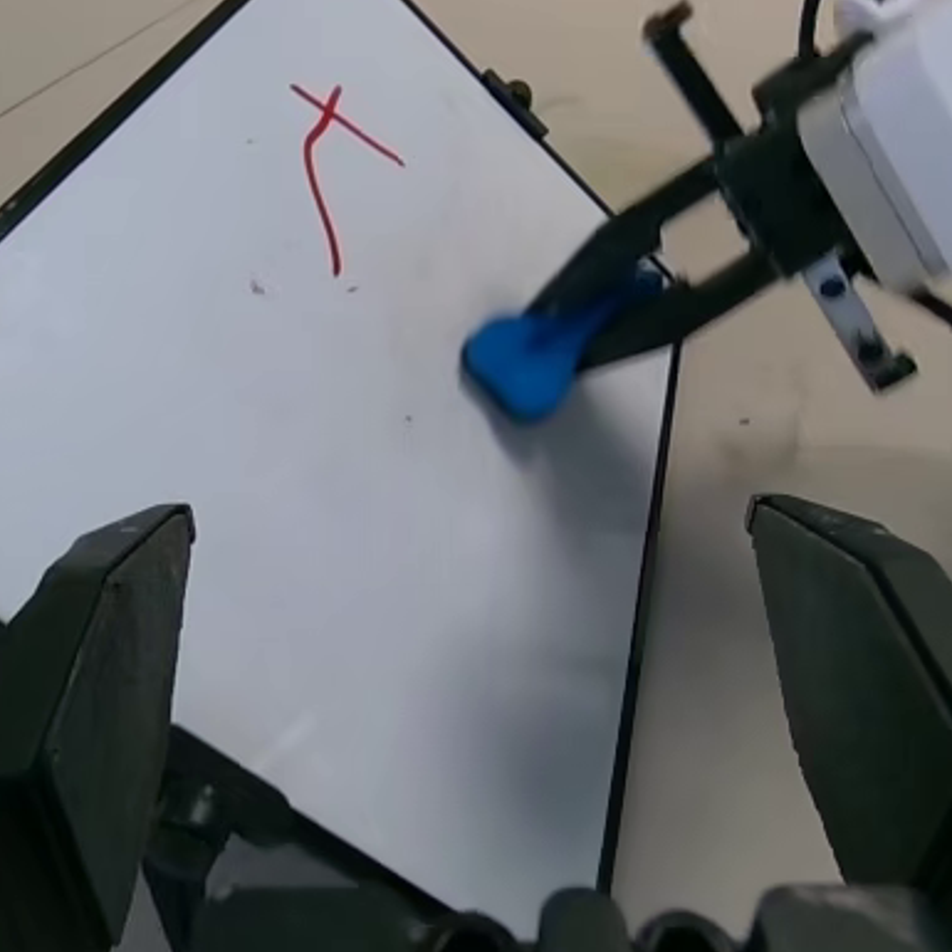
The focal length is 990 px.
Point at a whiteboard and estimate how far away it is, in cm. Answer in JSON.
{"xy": [416, 567], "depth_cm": 23.7}
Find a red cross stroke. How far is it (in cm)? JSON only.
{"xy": [330, 110], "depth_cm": 28.6}
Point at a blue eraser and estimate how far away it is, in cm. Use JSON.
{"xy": [522, 357], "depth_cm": 29.1}
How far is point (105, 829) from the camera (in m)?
0.087
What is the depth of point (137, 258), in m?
0.217
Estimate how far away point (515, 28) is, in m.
0.598
